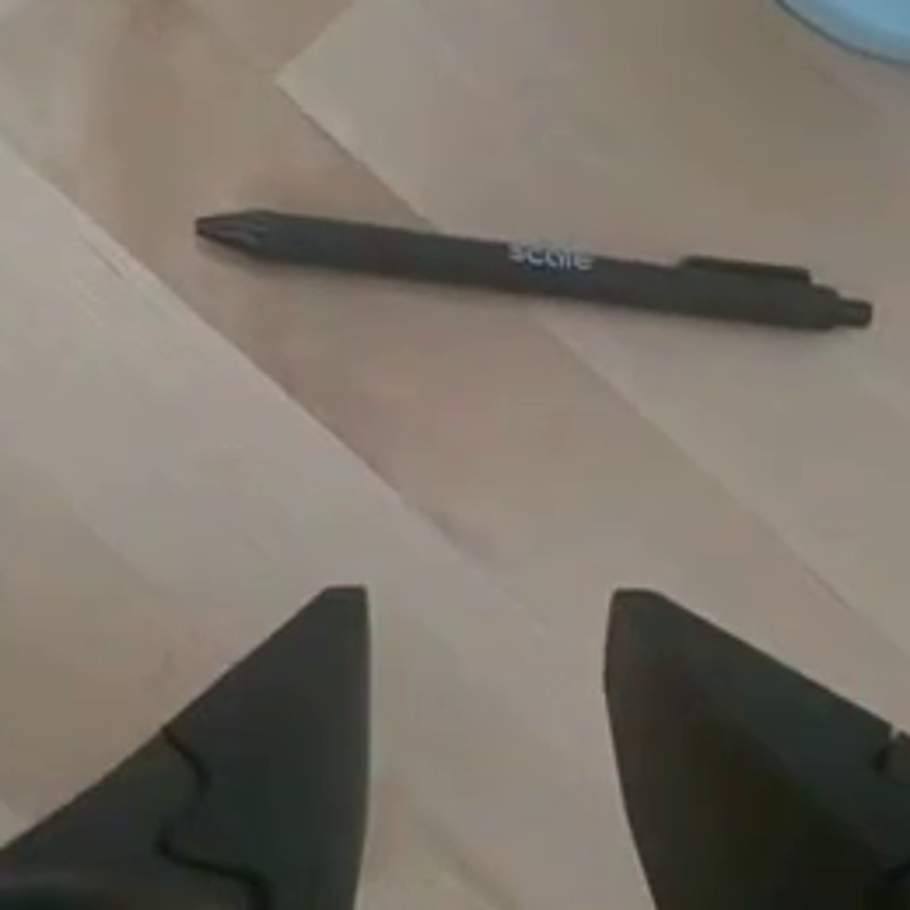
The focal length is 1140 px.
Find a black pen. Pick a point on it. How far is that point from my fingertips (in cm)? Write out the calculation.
Where the fingertips would meet: pixel (520, 652), depth ≈ 10.9 cm
Black pen: pixel (771, 295), depth ≈ 24.3 cm
Ahead = object depth - fingertip depth = 24.3 - 10.9 = 13.4 cm
Right of the fingertips ≈ 6.7 cm
Down from the fingertips ≈ -5.4 cm
Straight-line distance = sqrt(ahead^2 + right^2 + down^2) = sqrt(13.4^2 + 6.7^2 + (-5.4)^2) = 15.9 cm
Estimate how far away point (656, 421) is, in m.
0.241
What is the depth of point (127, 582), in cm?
21.9
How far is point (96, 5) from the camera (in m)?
0.238
